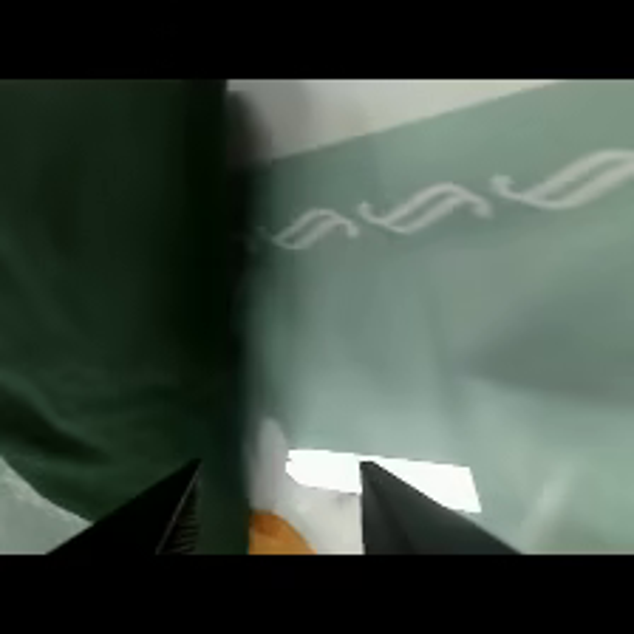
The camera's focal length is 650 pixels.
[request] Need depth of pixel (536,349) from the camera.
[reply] Roughly 0.153 m from the viewpoint.
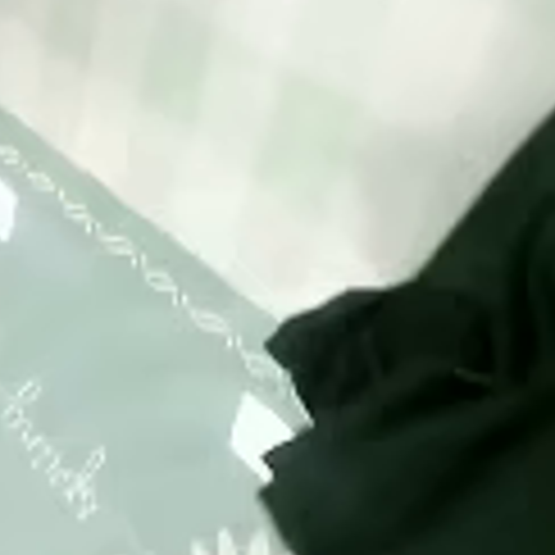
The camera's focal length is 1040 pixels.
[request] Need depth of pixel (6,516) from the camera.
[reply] Roughly 0.578 m from the viewpoint.
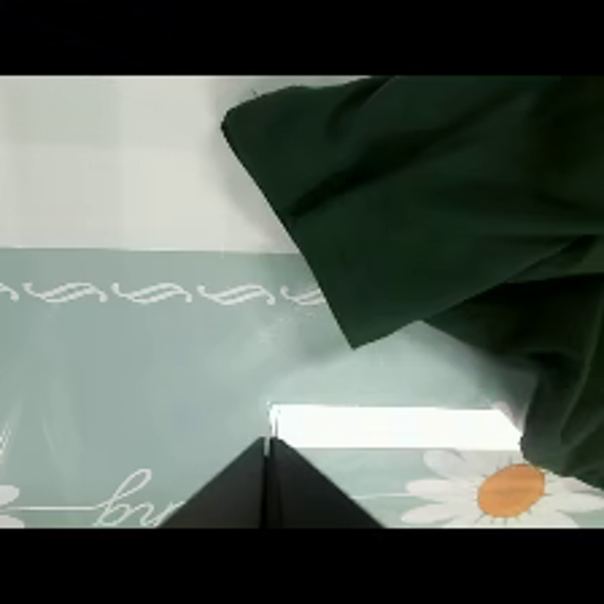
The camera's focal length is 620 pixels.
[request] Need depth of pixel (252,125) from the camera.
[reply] Roughly 0.244 m from the viewpoint.
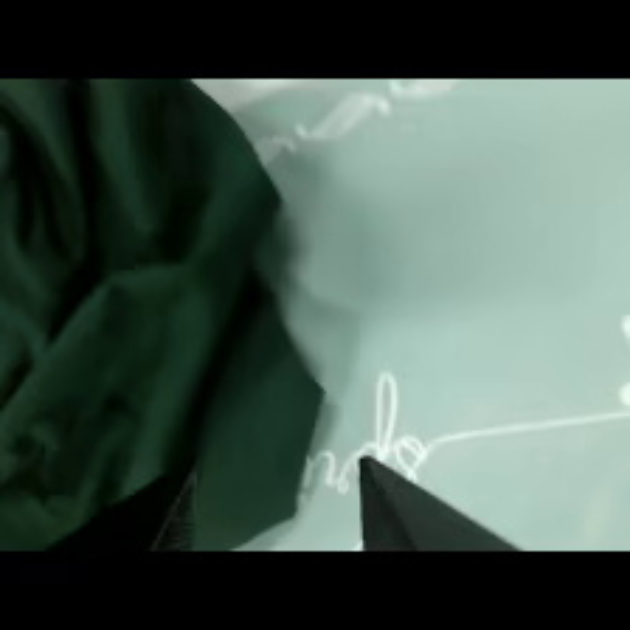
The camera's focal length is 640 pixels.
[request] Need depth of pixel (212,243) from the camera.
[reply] Roughly 0.249 m from the viewpoint.
